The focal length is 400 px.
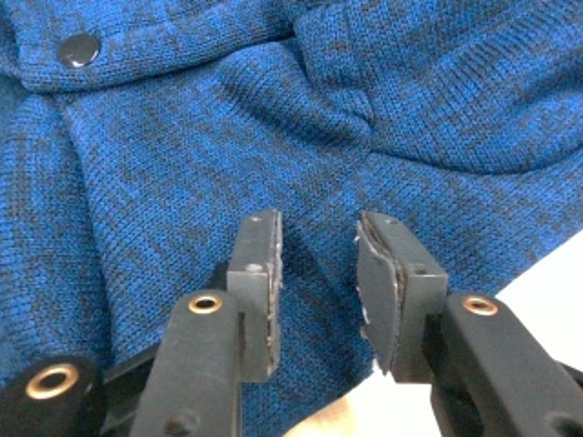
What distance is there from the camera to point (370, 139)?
3.82 inches

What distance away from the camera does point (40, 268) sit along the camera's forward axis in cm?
8.3

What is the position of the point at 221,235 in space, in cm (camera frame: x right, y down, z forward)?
(-1.6, 0.4, 9.1)

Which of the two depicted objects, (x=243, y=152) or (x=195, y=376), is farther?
(x=243, y=152)

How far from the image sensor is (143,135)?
3.76 inches

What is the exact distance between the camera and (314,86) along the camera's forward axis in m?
0.099

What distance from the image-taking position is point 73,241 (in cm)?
8.8

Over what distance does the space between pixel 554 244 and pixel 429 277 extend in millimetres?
44

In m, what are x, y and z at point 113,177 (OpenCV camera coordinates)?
(-0.041, -0.009, 0.091)

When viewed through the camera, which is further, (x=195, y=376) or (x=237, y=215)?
(x=237, y=215)

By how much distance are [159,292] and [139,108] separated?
46 millimetres

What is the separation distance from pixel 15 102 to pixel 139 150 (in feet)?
0.125

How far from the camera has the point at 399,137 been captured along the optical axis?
9.5 centimetres

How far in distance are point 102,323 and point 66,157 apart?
0.040 metres

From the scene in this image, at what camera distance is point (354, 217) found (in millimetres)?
93

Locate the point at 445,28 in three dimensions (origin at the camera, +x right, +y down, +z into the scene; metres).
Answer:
(0.036, -0.045, 0.094)

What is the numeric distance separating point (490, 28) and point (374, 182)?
0.150ft

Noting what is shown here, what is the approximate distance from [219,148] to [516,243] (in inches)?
2.87

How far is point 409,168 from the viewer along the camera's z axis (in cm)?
9.5

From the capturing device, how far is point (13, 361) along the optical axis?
0.282 feet

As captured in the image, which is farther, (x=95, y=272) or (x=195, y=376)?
(x=95, y=272)
